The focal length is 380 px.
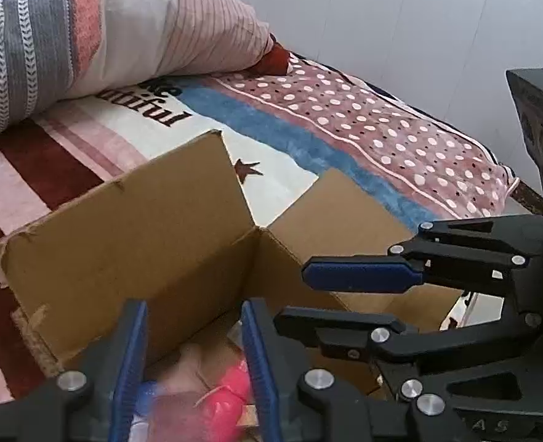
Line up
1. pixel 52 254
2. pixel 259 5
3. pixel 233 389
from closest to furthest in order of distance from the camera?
pixel 52 254 → pixel 233 389 → pixel 259 5

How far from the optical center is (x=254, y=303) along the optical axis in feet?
0.389

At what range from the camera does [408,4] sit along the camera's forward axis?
1.534m

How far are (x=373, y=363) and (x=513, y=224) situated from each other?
4.49 inches

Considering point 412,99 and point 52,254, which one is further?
point 412,99

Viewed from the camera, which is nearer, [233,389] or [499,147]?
[233,389]

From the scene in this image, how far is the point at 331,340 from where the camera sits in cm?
14.3

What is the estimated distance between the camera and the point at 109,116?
0.513m

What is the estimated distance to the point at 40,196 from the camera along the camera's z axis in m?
0.374

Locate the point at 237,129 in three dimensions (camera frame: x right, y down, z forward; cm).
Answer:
(-4.7, -13.4, 54.4)

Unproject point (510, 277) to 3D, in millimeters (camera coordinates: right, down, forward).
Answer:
(112, 26, 147)

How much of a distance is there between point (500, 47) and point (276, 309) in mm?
1742

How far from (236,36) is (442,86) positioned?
56.11 inches

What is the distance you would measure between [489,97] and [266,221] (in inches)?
64.82

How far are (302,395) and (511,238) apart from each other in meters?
0.148

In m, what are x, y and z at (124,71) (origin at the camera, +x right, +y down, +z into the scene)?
(-0.218, -0.231, 0.515)

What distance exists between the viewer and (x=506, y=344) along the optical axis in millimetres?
115

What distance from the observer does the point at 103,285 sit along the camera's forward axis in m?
0.174

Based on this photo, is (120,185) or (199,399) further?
(199,399)

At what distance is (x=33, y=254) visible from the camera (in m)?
0.146

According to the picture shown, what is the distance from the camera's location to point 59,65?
41.0 centimetres

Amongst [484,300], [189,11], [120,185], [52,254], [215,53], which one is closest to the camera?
[52,254]

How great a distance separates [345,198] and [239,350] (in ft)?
0.481
